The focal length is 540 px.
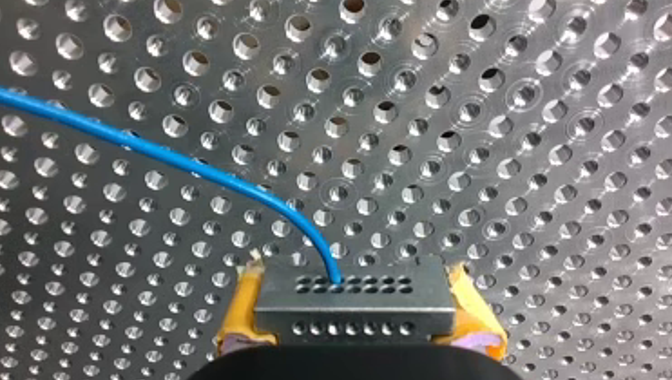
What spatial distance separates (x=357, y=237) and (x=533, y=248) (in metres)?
0.080

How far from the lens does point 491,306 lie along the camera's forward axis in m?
0.270

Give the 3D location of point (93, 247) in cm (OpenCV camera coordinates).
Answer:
(-11.1, 2.6, 25.2)

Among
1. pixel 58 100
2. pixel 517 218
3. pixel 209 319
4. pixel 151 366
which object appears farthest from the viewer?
pixel 151 366

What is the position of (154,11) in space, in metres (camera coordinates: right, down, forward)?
(-0.062, -0.061, 0.192)

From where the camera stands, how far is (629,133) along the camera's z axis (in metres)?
0.212

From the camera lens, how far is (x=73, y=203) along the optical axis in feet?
0.794

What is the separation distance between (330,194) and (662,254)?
6.02 inches

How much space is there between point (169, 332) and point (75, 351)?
5.7 cm

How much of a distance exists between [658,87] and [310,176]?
136 millimetres

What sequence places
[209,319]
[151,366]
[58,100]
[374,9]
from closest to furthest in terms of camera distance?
[374,9] < [58,100] < [209,319] < [151,366]

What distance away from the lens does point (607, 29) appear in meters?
0.190

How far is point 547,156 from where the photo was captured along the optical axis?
0.219 m

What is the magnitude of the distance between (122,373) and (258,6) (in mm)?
222

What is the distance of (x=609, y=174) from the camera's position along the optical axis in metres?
0.222

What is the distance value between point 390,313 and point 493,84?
0.123 m

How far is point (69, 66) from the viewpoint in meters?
0.203

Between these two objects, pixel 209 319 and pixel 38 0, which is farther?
pixel 209 319

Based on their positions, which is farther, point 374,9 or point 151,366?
point 151,366

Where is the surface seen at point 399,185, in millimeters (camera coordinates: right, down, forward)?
(27, -2, 228)

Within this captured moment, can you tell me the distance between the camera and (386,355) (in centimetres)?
8.1

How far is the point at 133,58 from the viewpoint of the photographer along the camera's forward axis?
0.660 ft

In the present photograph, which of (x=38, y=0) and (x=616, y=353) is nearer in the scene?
(x=38, y=0)
